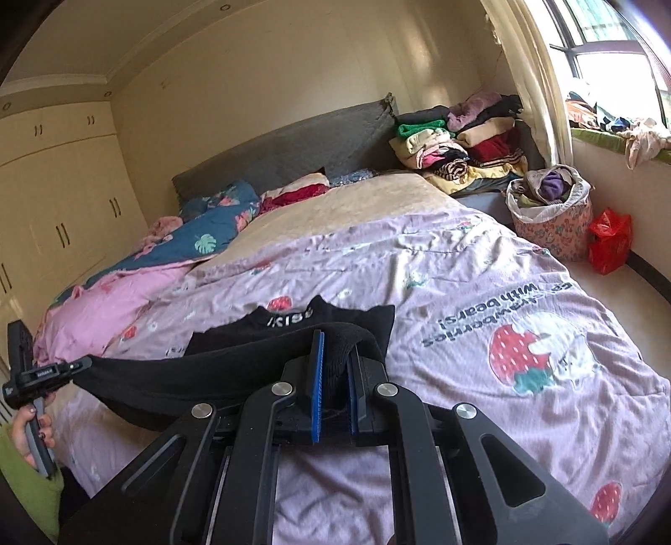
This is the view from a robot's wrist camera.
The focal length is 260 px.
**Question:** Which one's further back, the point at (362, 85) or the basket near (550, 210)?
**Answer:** point at (362, 85)

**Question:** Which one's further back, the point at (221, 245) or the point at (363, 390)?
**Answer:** point at (221, 245)

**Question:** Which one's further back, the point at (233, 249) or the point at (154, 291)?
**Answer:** point at (233, 249)

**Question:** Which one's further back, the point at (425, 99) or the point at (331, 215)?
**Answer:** point at (425, 99)

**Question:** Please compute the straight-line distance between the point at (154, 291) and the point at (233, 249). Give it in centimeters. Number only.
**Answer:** 42.4

